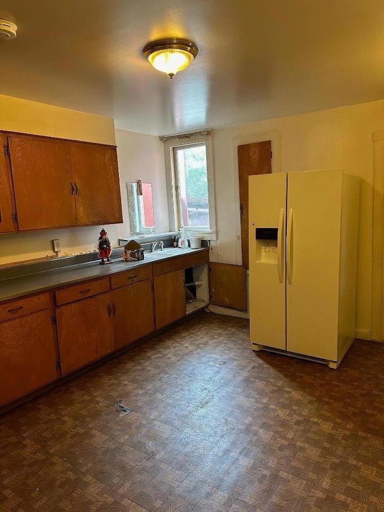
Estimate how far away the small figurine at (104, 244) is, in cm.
372.5
